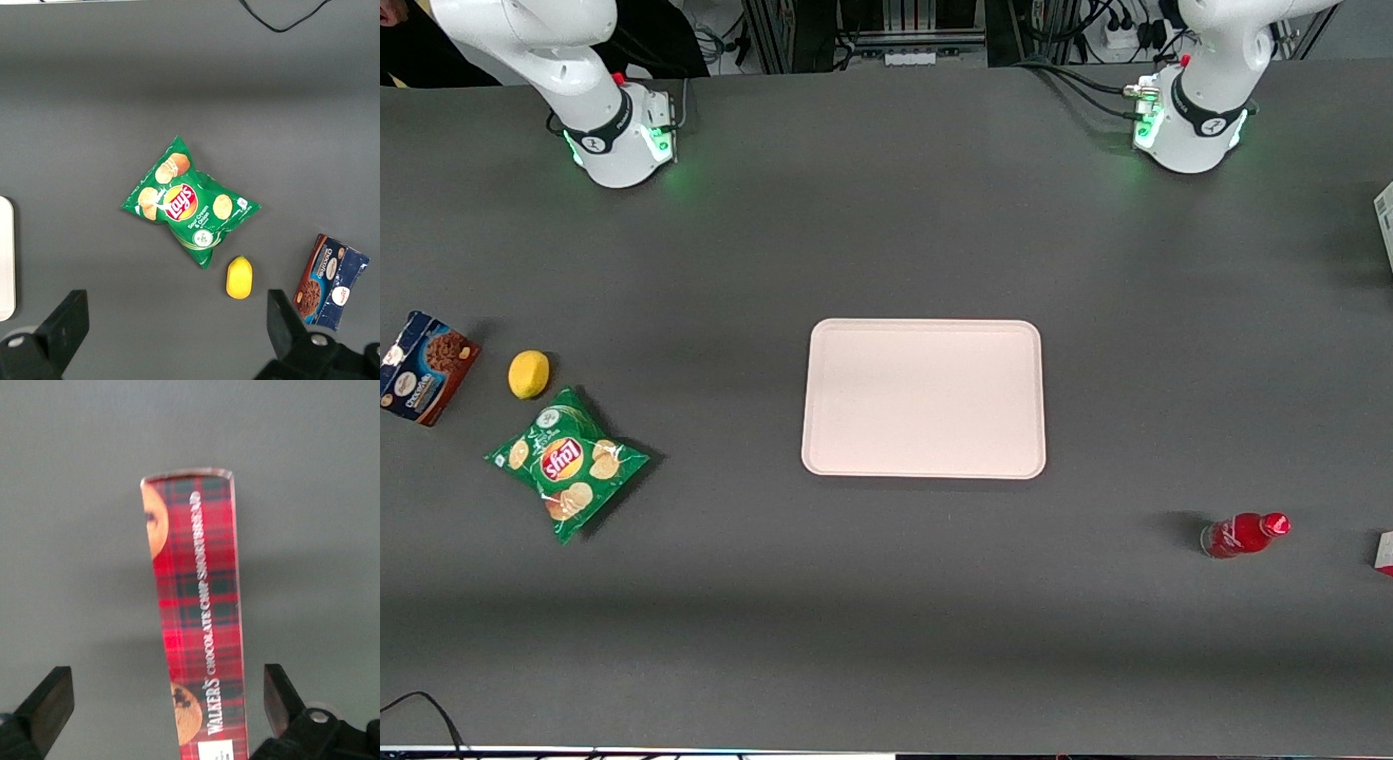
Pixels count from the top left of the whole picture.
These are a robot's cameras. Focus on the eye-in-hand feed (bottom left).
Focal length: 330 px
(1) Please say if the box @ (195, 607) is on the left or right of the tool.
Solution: right
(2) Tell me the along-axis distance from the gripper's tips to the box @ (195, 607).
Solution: 0.015 meters
